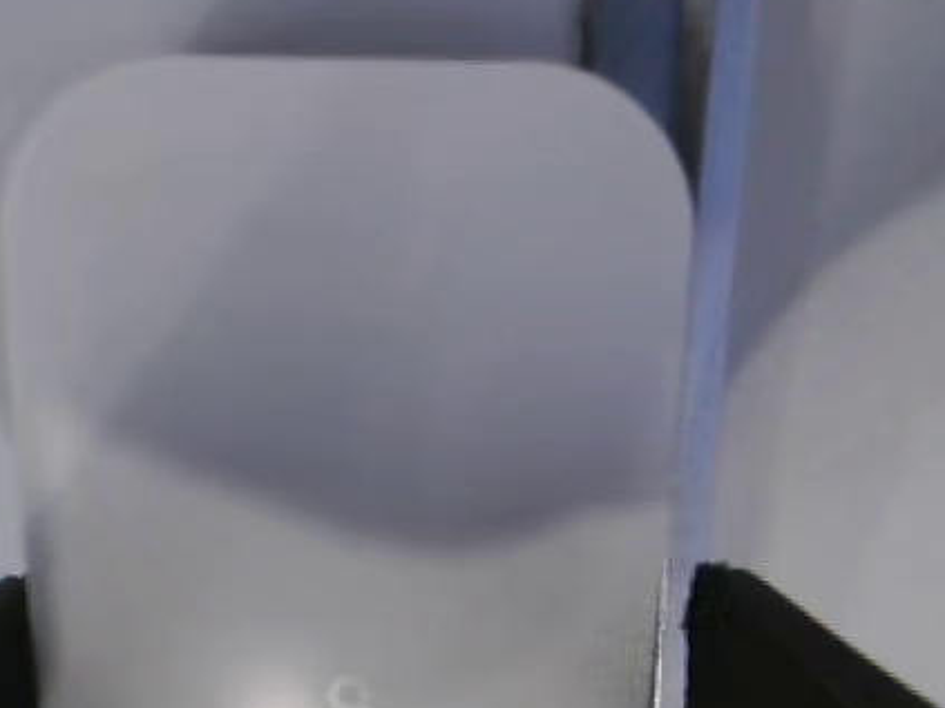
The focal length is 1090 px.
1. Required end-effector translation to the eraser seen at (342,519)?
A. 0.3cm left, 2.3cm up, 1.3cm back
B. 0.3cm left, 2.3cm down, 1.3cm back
A.
